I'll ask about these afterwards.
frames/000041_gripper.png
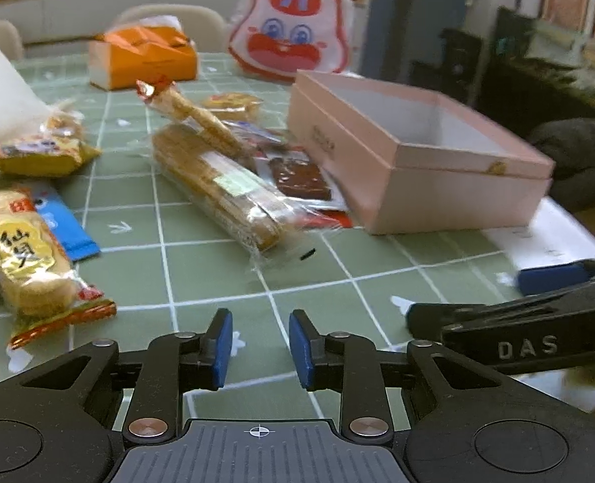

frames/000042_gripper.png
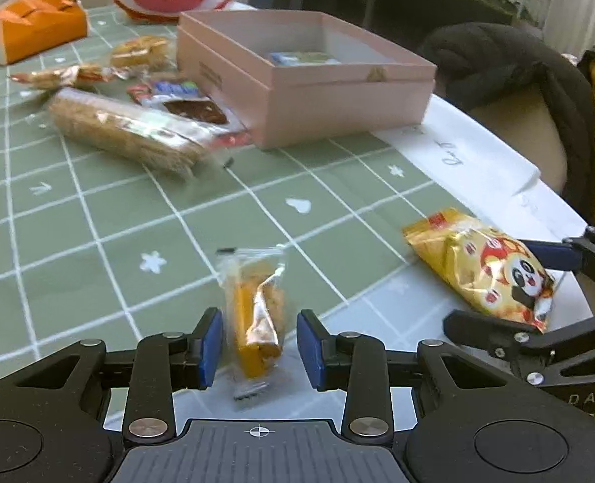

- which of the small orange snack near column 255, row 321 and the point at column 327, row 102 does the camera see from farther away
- the point at column 327, row 102
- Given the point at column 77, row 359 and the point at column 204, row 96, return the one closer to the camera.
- the point at column 77, row 359
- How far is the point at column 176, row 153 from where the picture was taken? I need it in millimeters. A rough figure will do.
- 216 millimetres
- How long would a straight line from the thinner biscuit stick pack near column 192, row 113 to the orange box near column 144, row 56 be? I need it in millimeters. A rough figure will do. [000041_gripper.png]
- 310 millimetres
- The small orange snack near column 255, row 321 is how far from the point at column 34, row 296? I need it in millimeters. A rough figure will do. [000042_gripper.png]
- 119 millimetres
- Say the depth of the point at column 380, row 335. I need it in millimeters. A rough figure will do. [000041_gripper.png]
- 185 millimetres
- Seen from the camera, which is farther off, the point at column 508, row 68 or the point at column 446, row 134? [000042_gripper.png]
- the point at column 508, row 68
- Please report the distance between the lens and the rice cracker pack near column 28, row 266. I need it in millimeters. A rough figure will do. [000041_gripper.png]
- 132 millimetres
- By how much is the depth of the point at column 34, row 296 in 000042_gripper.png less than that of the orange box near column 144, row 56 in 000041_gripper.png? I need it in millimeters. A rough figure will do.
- 293 millimetres
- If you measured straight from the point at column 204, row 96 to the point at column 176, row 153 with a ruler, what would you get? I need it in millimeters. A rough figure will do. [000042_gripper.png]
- 104 millimetres
